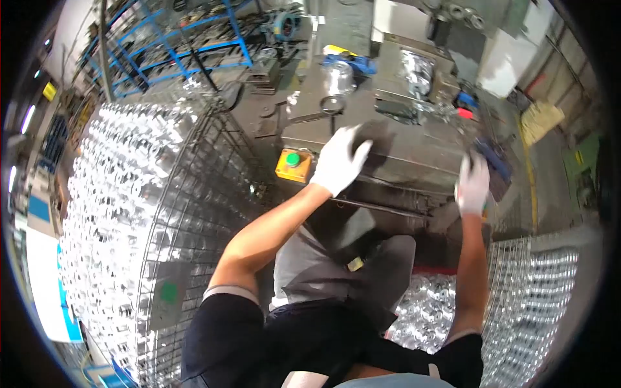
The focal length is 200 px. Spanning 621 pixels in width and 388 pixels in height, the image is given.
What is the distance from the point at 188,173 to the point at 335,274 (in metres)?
0.492

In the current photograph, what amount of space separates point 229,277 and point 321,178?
0.790ft

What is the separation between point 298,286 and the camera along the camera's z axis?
492 millimetres

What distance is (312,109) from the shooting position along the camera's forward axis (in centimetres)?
51.6

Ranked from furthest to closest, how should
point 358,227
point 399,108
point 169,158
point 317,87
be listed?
point 399,108 → point 358,227 → point 317,87 → point 169,158

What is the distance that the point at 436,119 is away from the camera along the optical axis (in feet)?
1.361

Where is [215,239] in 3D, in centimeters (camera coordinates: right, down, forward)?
(-35.1, 21.6, 66.3)

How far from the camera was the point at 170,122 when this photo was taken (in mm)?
408

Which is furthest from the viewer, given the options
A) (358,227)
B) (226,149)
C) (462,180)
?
(358,227)

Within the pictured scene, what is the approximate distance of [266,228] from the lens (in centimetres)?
33.3

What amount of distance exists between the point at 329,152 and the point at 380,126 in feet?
0.639

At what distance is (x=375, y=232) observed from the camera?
1035mm

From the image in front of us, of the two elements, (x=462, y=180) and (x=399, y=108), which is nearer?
(x=462, y=180)

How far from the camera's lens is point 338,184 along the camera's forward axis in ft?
1.170

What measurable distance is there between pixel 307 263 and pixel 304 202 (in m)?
0.304

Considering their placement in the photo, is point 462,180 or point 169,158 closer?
point 462,180

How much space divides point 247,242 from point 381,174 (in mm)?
416

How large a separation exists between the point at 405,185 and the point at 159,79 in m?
2.744

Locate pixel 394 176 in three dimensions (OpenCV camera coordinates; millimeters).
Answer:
(248, -16, 542)

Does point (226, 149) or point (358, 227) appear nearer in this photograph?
point (226, 149)

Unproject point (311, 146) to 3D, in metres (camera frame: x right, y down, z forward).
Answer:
(0.006, -0.090, 0.501)

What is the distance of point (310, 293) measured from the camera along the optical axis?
0.477 m

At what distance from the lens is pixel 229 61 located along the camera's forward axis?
1628mm
